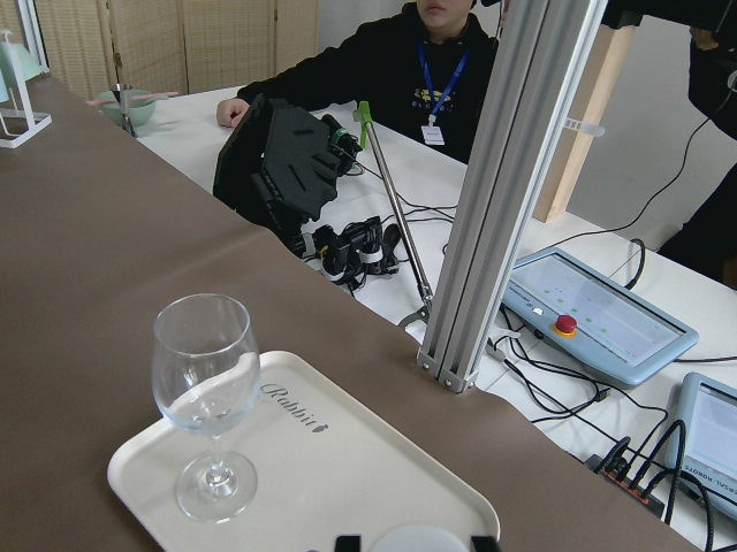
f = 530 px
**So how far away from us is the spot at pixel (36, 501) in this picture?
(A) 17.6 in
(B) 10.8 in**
A

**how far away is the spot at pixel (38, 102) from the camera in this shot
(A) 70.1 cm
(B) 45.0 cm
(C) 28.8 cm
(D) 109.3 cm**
D

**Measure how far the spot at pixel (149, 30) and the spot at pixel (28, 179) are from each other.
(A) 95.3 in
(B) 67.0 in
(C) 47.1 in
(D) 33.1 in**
C

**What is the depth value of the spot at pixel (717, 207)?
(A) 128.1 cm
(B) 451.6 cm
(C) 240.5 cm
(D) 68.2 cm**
A

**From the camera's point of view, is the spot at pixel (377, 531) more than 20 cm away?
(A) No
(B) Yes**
B

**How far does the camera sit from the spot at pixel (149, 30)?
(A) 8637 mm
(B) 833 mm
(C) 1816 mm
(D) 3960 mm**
C

